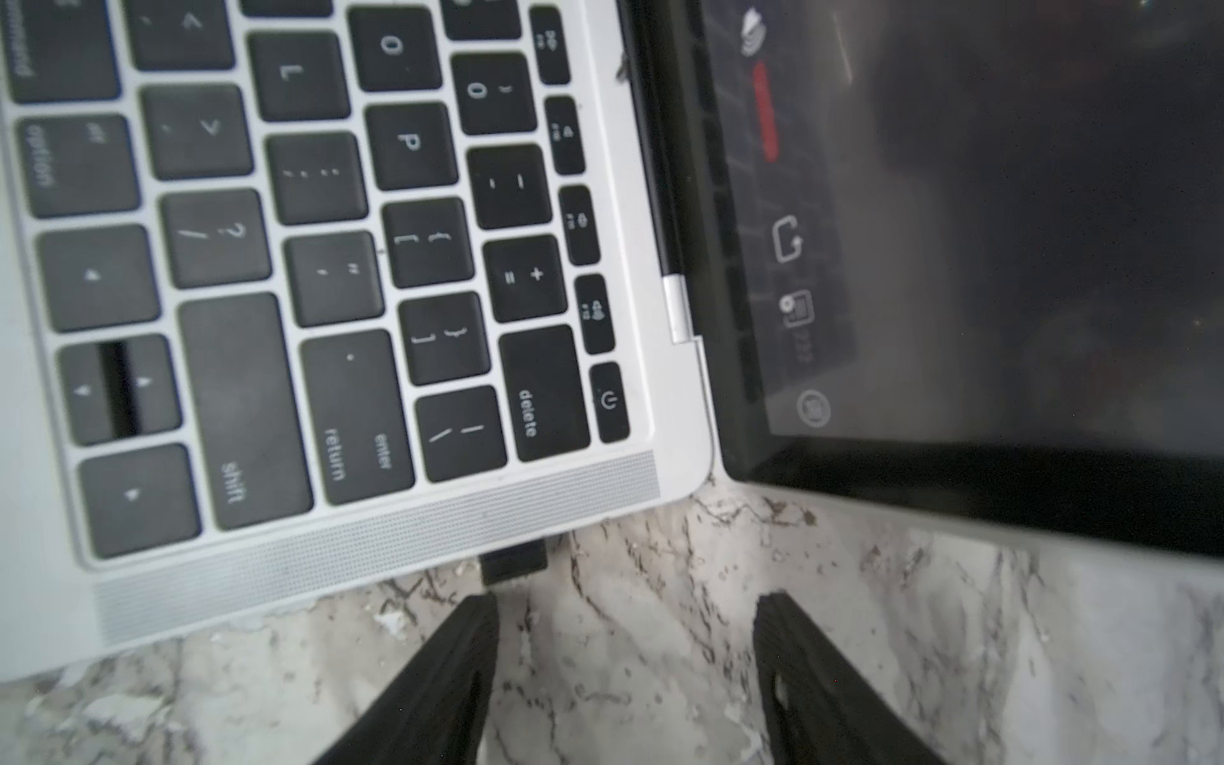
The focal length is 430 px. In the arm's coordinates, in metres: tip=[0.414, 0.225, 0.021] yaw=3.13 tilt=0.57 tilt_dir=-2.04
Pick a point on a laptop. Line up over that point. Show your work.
Laptop: at (435, 269)
Spot straight below the gripper: (624, 605)
Gap right in the image ≈ -0.044 m
Gap up in the image ≈ 0.071 m
Image right, in the arm's axes = (cos(yaw), sin(yaw)) = (cos(3.13), sin(3.13)) = (-1.000, 0.012)
Image up, in the arm's axes = (-sin(yaw), cos(yaw)) = (-0.012, -1.000)
Move = gap right × image right + gap up × image up = -0.044 × (-1.000, 0.012) + 0.071 × (-0.012, -1.000) = (0.043, -0.072) m
Goal = tip + move = (0.414, 0.225) + (0.043, -0.072) = (0.457, 0.153) m
Length of the move = √(0.043² + (-0.072)²) = 0.084 m
Lined up already (within 0.02 m)? 0.084 ≥ 0.02, so no
